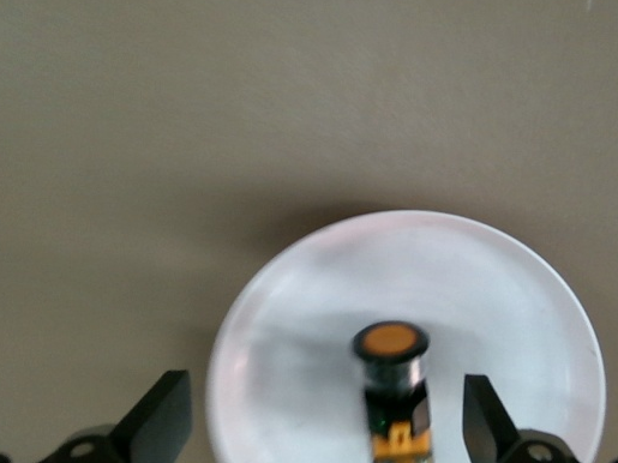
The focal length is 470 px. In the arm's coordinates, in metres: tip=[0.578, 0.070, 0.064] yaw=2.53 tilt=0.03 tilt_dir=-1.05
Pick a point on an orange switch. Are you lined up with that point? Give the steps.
Orange switch: at (394, 389)
Where the gripper would land: (342, 325)
Gap right in the picture ~ 0.024 m
Gap up in the picture ~ -0.016 m
Picture right, in the arm's axes = (cos(yaw), sin(yaw)) = (cos(2.53), sin(2.53)) = (-0.819, 0.574)
Picture up, in the arm's axes = (-sin(yaw), cos(yaw)) = (-0.574, -0.819)
Move = gap right * picture right + gap up * picture up = 0.024 * (-0.819, 0.574) + (-0.016) * (-0.574, -0.819) = (-0.010, 0.027) m
Goal = tip + move = (0.578, 0.070) + (-0.010, 0.027) = (0.568, 0.097) m
Distance to move = sqrt((-0.010)**2 + 0.027**2) = 0.029 m
Lined up (within 0.02 m)? 0.029 >= 0.02, so no
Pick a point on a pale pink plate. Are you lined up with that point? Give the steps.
Pale pink plate: at (503, 287)
Where the gripper would land: (342, 325)
Gap right in the picture ~ 0.077 m
Gap up in the picture ~ 0.019 m
Picture right, in the arm's axes = (cos(yaw), sin(yaw)) = (cos(2.53), sin(2.53)) = (-0.819, 0.574)
Picture up, in the arm's axes = (-sin(yaw), cos(yaw)) = (-0.574, -0.819)
Move = gap right * picture right + gap up * picture up = 0.077 * (-0.819, 0.574) + 0.019 * (-0.574, -0.819) = (-0.074, 0.029) m
Goal = tip + move = (0.578, 0.070) + (-0.074, 0.029) = (0.504, 0.099) m
Distance to move = sqrt((-0.074)**2 + 0.029**2) = 0.079 m
Lined up (within 0.02 m)? 0.079 >= 0.02, so no
